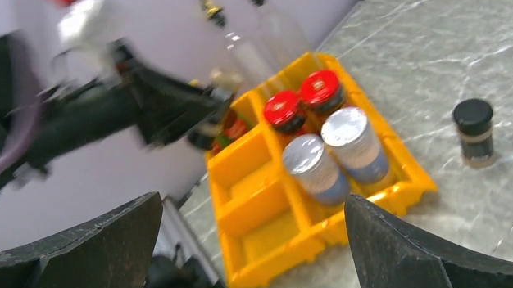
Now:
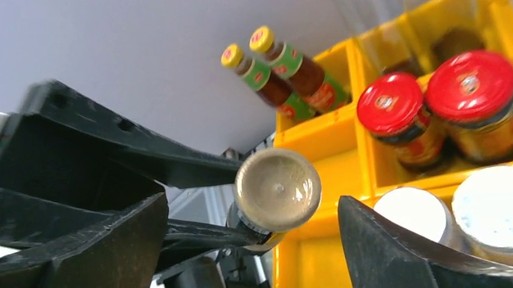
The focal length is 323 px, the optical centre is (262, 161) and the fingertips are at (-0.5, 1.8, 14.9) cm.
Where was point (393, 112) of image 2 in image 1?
[284, 109]
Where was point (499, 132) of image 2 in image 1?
[341, 107]
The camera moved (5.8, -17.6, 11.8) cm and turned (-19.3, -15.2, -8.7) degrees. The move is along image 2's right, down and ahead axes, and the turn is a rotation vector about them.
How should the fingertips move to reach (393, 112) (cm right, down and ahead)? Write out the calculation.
Same point in image 1: (284, 109)
Lens distortion: small
With the camera's turn undone = (284, 109) rotated by (19.3, 15.2, 8.7) degrees = (402, -10)
Disparity in y = -10 - 112 = -122 px
Pixels from centre = -10 - 161 = -171 px
Depth = (focal length × move down - pixels from centre × move ahead) / disparity = (323 × (-17.6) - (-171) × 11.8) / (-122) = (-5684.8 - (-2017.8)) / (-122) = -3667 / (-122) = 30.1 cm
Right of the camera = (x - centre x) × depth / focal length = (393 - 262) × 30.1 / 323 = 12.2 cm
Down from the camera = (y - centre y) × depth / focal length = (112 - 161) × 30.1 / 323 = -4.6 cm
Offset = (right, down, depth) - fingertips = (12.2, -4.6, 30.1) - (-0.5, 1.8, 14.9) = (12.7, -6.4, 15.2) cm
Would the fingertips close on that exact spot? no
